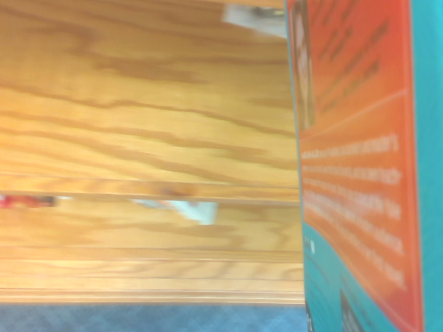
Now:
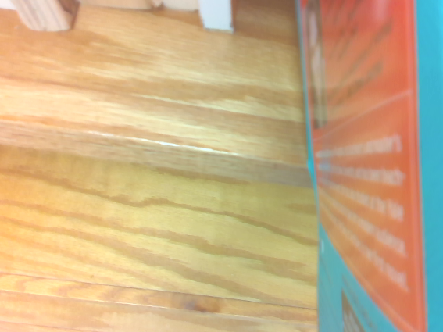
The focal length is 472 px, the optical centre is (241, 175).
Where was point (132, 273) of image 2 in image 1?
[108, 167]
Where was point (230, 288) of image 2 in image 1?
[201, 175]
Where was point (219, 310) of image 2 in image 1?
[193, 193]
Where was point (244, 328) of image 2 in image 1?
[223, 234]
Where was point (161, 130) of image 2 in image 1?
out of view
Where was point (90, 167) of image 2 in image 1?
[56, 74]
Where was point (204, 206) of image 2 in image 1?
[170, 104]
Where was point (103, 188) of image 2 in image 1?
[72, 93]
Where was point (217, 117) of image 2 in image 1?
out of view
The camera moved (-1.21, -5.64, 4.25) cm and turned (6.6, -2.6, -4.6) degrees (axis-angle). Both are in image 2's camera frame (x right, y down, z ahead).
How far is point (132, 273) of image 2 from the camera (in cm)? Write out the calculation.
Match in image 1: (108, 167)
Lens distortion: small
With the camera's turn undone = (108, 167) rotated by (-6.6, 2.6, 4.6) degrees = (129, 212)
Shift in y = 212 - 273 = -61 px
Pixels from centre = 212 - 175 = 37 px
Depth = (focal length * move down - pixels from centre * move ahead) / shift = (472 * (-5.64) - 37 * 4.25) / (-61) = (-2662.08 - 157.25) / (-61) = -2819.33 / (-61) = 46.2 cm
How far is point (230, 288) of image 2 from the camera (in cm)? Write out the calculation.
Match in image 1: (201, 175)
Lens distortion: small
With the camera's turn undone = (201, 175) rotated by (-6.6, 2.6, 4.6) degrees = (220, 227)
Shift in y = 227 - 288 = -61 px
Pixels from centre = 227 - 175 = 52 px
Depth = (focal length * move down - pixels from centre * move ahead) / shift = (472 * (-5.64) - 52 * 4.25) / (-61) = (-2662.08 - 221) / (-61) = -2883.08 / (-61) = 47.3 cm
